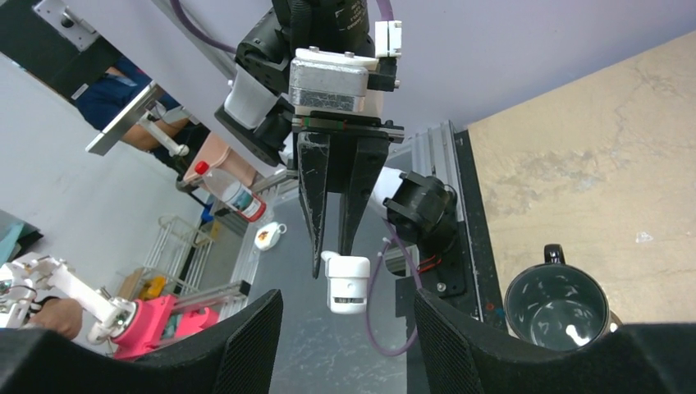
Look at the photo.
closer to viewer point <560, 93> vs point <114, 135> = point <560, 93>
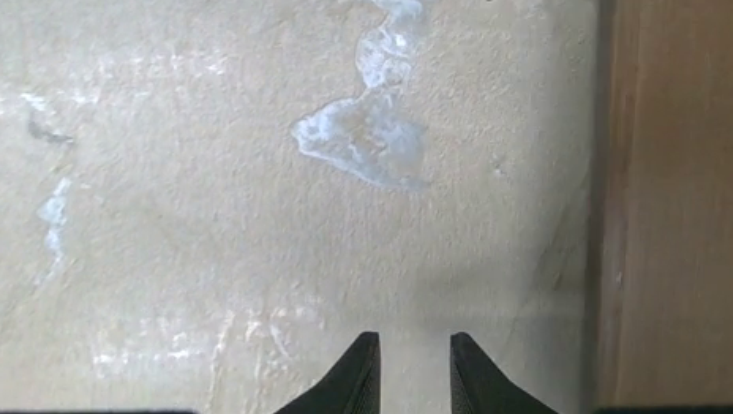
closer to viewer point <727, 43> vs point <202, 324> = point <727, 43>
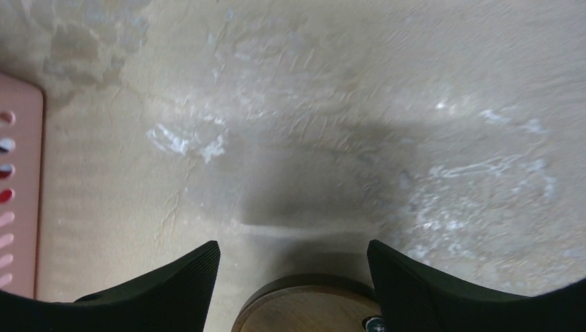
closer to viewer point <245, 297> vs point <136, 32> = point <136, 32>
